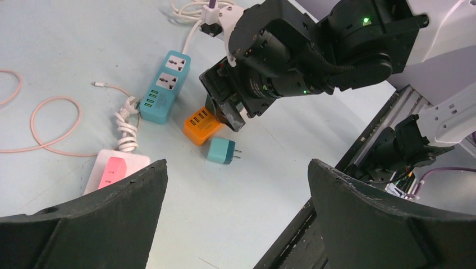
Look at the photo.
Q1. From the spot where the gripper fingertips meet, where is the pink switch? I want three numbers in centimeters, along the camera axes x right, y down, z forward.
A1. (-16.2, 2.9, 16.6)

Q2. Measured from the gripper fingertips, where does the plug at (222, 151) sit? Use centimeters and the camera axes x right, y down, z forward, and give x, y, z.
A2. (-2.9, 1.0, 28.7)

